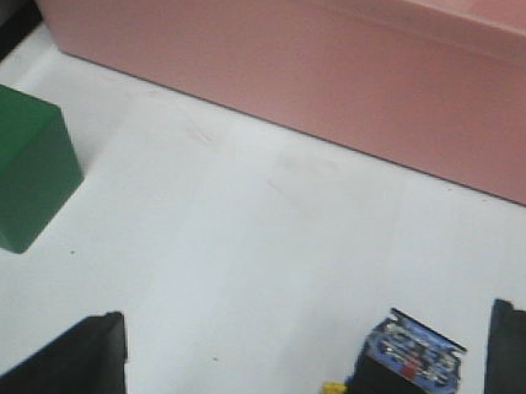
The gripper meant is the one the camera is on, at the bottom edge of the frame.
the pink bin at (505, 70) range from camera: 237 millimeters
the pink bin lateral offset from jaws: Right 80 millimeters
